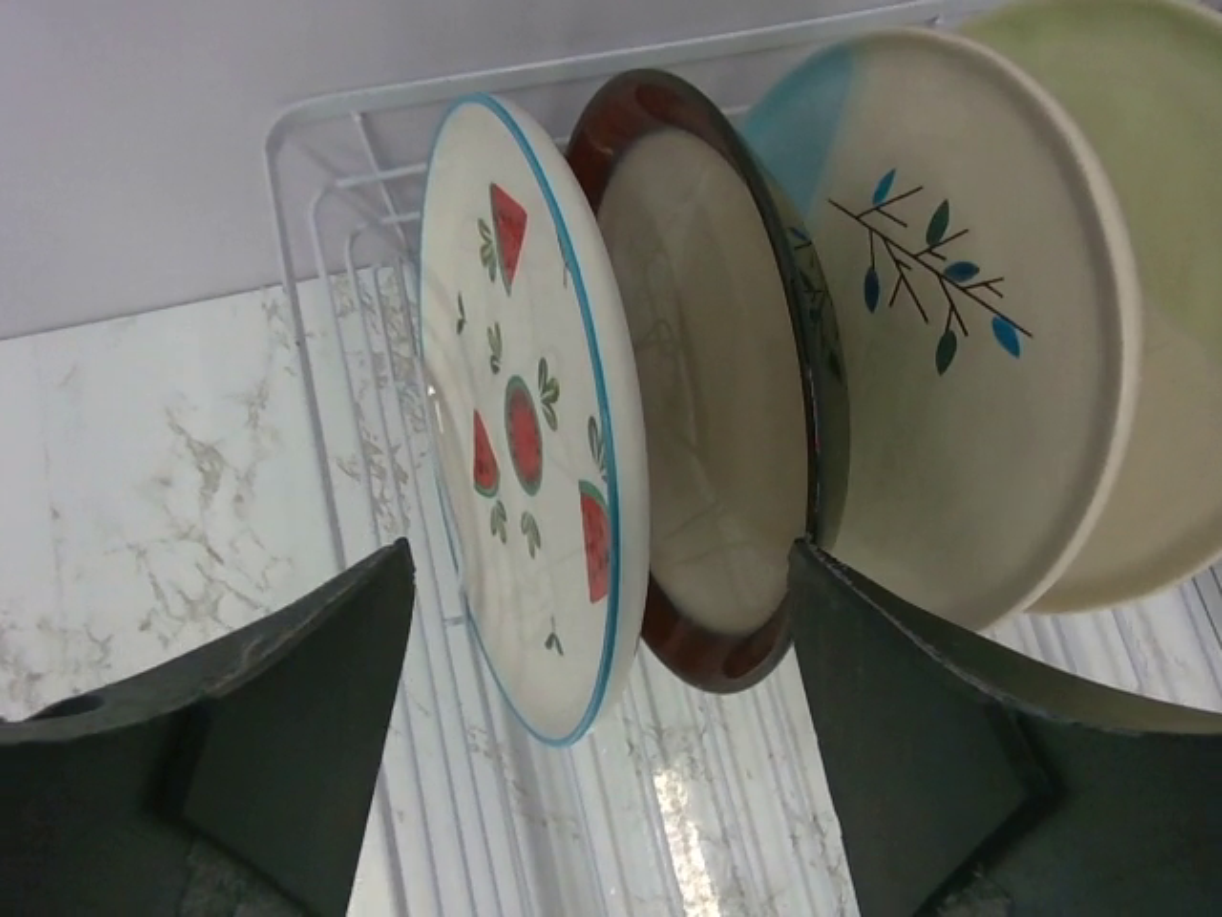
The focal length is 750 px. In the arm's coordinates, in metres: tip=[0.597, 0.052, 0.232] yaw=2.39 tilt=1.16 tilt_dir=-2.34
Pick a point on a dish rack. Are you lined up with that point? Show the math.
Dish rack: at (694, 807)
Where the gripper would land if lowered straight down: (579, 632)
Offset right in the picture ≈ 0.051 m
Offset up in the picture ≈ -0.077 m
Picture right, in the arm's axes = (cos(yaw), sin(yaw)) = (cos(2.39), sin(2.39)) = (-0.731, 0.683)
Picture up, in the arm's axes = (-sin(yaw), cos(yaw)) = (-0.683, -0.731)
Move = offset right × picture right + offset up × picture up = 0.051 × (-0.731, 0.683) + (-0.077) × (-0.683, -0.731) = (0.015, 0.091) m
New position = tip + move = (0.597, 0.052) + (0.015, 0.091) = (0.612, 0.143) m
Distance to move = √(0.015² + 0.091²) = 0.092 m
Lined up (within 0.02 m)? 0.092 ≥ 0.02, so no
